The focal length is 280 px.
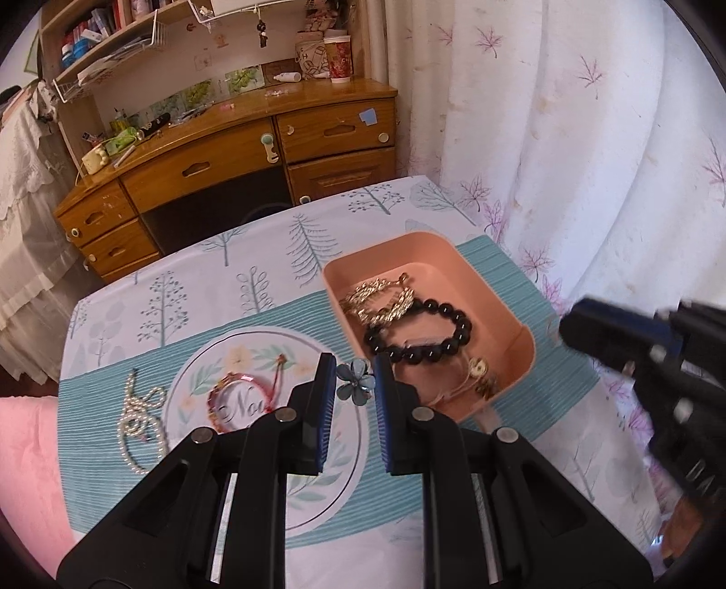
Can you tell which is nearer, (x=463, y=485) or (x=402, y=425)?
(x=463, y=485)

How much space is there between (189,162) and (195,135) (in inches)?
3.32

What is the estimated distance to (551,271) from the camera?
0.445 m

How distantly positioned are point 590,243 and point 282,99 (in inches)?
32.35

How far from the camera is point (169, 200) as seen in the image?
683mm

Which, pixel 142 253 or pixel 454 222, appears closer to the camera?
pixel 454 222

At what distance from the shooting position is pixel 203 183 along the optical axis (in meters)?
0.684

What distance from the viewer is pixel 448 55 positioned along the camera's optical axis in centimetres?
44.6

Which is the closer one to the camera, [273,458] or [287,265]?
[273,458]

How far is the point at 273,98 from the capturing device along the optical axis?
686 mm

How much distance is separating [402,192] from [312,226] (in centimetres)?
14.8

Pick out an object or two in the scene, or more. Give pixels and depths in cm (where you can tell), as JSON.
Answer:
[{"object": "pink tray", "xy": [527, 345], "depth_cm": 19.5}, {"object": "white curtain", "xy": [567, 136], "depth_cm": 26.5}, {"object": "round printed motif", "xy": [272, 394], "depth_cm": 22.6}, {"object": "black bead bracelet", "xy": [420, 333]}, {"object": "wooden desk", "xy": [236, 150], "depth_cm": 64.9}, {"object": "red bracelet", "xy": [236, 399]}]

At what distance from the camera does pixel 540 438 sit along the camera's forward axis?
17.6 cm

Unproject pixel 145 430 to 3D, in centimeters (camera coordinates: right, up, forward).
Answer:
(-21.6, -15.2, 19.6)

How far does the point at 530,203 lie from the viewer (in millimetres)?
386

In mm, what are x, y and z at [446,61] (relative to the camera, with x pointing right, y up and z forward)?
(209, 510, 460)

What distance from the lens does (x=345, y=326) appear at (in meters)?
0.230

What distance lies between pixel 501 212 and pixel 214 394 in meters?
0.647
